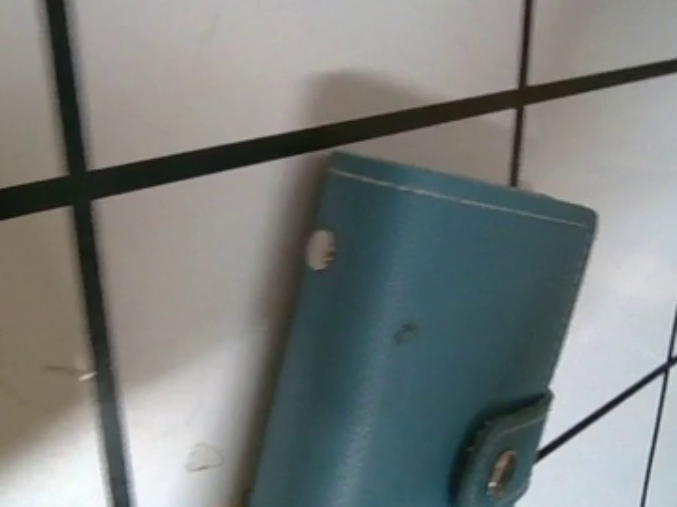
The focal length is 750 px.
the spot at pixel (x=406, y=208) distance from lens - 11.2 cm
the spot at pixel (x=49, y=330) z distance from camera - 9.7 cm
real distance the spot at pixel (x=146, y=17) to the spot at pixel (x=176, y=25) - 0.5 cm
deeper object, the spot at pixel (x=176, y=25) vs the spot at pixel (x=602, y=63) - the spot at pixel (x=602, y=63)
